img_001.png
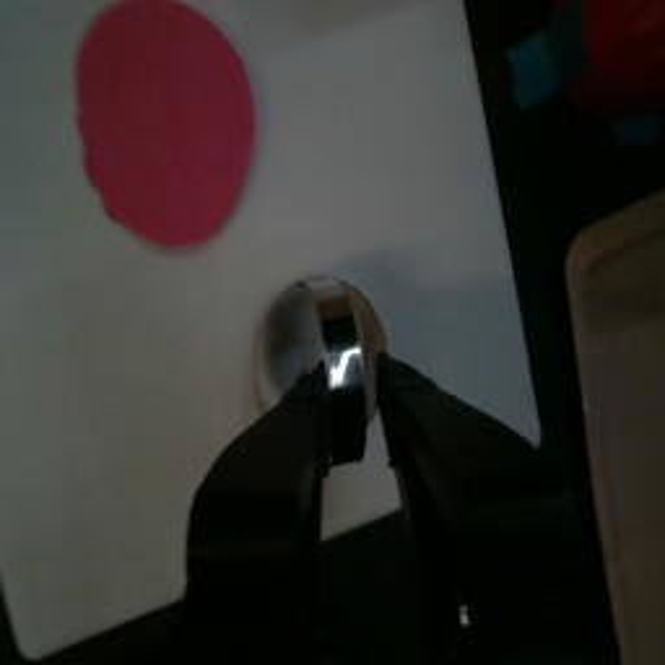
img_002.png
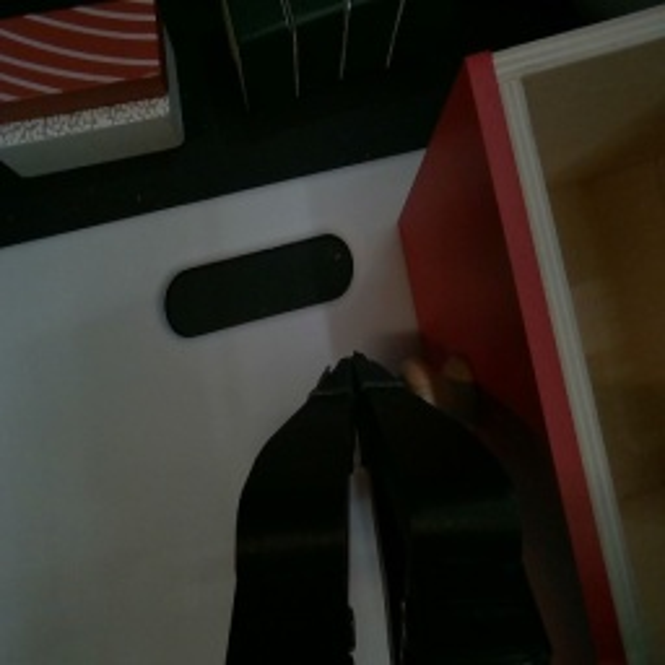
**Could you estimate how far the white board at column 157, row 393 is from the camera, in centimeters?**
About 15.2cm

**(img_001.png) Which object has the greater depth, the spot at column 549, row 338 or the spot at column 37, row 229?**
The spot at column 549, row 338

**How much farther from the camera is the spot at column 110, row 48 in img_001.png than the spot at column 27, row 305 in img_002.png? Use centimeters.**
5.0cm

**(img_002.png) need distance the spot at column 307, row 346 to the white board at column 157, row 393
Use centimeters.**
About 5.8cm

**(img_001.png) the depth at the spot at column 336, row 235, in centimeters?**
About 22.2cm

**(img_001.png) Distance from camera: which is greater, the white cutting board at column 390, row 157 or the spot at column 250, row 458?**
The white cutting board at column 390, row 157

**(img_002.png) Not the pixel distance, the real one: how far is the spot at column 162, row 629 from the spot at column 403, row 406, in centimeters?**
About 11.3cm

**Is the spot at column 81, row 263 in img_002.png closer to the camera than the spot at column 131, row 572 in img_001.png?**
Yes

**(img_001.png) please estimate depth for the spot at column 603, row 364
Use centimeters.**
About 25.2cm

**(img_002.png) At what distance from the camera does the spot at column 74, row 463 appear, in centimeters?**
About 14.8cm

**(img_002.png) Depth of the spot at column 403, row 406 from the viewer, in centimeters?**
About 10.3cm

